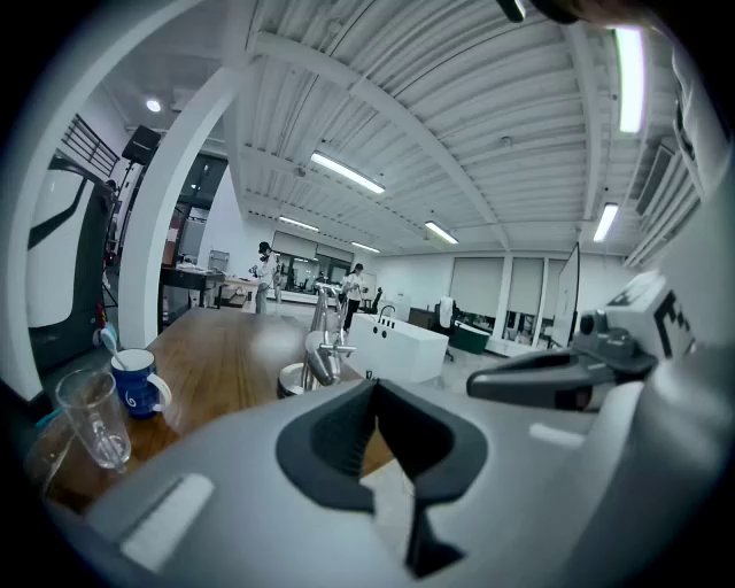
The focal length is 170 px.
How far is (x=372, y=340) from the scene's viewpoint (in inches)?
95.06

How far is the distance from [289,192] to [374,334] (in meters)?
3.487

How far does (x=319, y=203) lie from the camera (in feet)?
12.323

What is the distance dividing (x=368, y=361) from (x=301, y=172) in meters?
2.945

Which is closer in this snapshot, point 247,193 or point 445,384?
point 445,384

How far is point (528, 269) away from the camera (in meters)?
3.152

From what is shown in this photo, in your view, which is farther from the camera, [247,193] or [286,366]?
[247,193]

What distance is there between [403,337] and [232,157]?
139.73 inches

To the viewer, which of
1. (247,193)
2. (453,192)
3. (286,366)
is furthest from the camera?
(247,193)

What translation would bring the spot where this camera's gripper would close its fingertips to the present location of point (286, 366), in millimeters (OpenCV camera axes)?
(-245, 154, 328)

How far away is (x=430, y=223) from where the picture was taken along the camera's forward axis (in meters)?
3.085

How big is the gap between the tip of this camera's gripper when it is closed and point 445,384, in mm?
2326

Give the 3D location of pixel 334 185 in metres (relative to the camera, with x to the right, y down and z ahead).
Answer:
(-0.659, -1.982, 2.831)

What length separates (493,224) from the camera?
269.3cm

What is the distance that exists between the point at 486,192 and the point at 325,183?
8.827ft

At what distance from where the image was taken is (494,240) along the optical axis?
3.633m

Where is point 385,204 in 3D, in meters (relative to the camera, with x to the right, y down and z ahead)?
(0.305, -1.870, 3.402)

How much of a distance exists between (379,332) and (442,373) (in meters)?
1.104

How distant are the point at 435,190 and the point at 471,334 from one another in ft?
9.980

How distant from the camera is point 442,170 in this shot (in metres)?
2.033

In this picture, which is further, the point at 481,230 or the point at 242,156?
the point at 481,230

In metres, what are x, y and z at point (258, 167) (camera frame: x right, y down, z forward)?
(-1.983, -2.249, 2.345)

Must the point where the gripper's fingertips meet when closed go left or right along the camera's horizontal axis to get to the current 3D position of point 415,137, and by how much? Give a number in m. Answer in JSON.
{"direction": "right", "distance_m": 0.462}

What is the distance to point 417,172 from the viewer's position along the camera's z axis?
7.263 feet

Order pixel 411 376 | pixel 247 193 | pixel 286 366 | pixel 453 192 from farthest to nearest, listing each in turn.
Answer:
pixel 247 193, pixel 453 192, pixel 411 376, pixel 286 366

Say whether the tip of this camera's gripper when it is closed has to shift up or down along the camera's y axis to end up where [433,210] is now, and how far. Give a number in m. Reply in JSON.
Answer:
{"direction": "up", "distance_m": 1.753}

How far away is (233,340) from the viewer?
1.701 feet
